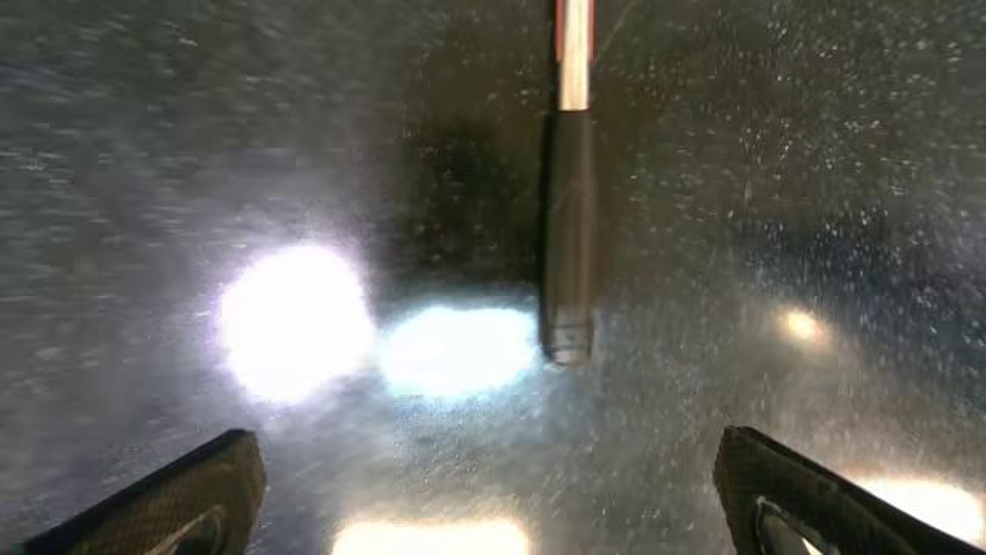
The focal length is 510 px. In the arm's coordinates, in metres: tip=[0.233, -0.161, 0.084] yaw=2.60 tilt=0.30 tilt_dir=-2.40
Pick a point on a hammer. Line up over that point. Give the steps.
Hammer: at (569, 232)
Spot straight below the gripper: (474, 327)
Offset right in the picture ≈ 0.029 m
Offset up in the picture ≈ 0.034 m
Picture right, in the arm's axes = (cos(yaw), sin(yaw)) = (cos(2.60), sin(2.60)) = (-0.857, 0.516)
Picture up, in the arm's axes = (-sin(yaw), cos(yaw)) = (-0.516, -0.857)
Move = offset right · picture right + offset up · picture up = 0.029 · (-0.857, 0.516) + 0.034 · (-0.516, -0.857) = (-0.042, -0.014) m
Target = tip + move = (0.233, -0.161) + (-0.042, -0.014) = (0.191, -0.175) m
Distance to move = √((-0.042)² + (-0.014)²) = 0.044 m
Lined up to begin with (within 0.02 m)? 0.044 ≥ 0.02, so no
